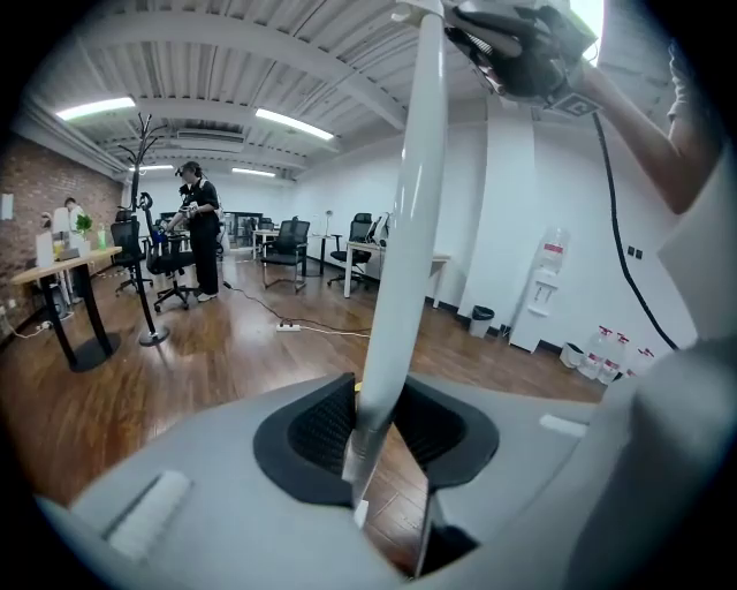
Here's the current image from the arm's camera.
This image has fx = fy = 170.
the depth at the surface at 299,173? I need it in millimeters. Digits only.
4734
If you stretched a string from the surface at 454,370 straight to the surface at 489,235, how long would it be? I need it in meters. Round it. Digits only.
1.48
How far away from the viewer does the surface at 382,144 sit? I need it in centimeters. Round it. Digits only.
258
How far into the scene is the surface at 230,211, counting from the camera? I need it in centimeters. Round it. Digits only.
426
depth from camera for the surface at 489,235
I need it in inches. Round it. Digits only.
65
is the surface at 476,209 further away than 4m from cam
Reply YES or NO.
NO.
